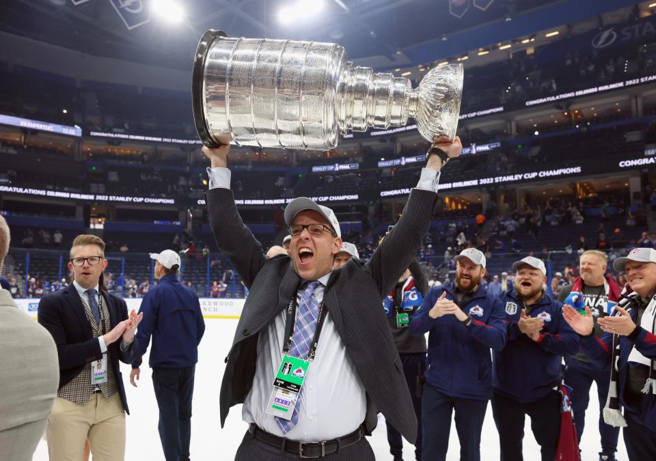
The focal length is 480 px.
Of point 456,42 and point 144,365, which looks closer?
point 144,365

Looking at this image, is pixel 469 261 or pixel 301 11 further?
pixel 301 11

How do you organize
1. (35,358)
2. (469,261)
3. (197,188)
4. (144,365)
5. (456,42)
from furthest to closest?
(197,188)
(456,42)
(144,365)
(469,261)
(35,358)

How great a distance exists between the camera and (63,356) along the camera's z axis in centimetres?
265

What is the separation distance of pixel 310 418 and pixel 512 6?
2516 centimetres

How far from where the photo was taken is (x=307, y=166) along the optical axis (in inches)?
1308

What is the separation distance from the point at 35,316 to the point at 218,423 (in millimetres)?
9932

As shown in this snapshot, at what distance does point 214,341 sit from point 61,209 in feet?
79.8

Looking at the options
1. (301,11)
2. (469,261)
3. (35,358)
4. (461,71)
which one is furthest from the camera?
(301,11)

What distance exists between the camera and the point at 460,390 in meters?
3.26

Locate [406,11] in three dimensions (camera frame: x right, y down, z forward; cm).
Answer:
(407, -1130, 2492)

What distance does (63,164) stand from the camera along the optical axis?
30.7m

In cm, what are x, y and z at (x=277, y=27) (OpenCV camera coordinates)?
(-253, -1023, 2438)

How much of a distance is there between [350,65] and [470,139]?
28.5 metres

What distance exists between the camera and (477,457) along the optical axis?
328 centimetres

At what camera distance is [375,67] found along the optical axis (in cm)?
3125

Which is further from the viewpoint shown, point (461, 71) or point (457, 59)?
point (457, 59)

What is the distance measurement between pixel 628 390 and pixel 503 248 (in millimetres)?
19078

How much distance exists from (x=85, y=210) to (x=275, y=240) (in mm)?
12142

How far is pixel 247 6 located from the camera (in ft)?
75.4

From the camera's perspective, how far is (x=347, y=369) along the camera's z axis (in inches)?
66.9

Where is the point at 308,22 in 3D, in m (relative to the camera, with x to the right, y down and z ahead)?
(-0.97, -10.34, 24.08)

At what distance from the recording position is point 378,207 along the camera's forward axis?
1215 inches
